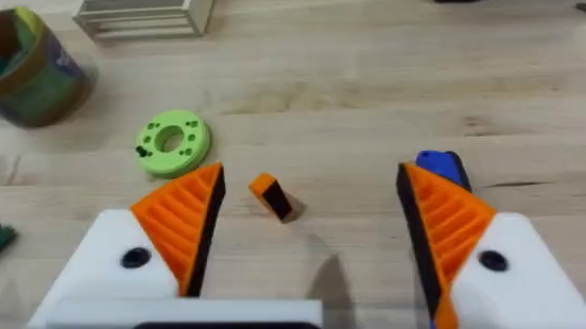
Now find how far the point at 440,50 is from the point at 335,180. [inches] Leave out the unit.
8.6
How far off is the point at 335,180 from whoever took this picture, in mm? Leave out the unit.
430
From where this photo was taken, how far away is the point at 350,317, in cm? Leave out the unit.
36.9
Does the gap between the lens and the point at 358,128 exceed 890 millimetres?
no
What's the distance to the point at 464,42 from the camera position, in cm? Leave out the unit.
47.8
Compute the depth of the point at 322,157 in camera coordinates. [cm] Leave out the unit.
44.6
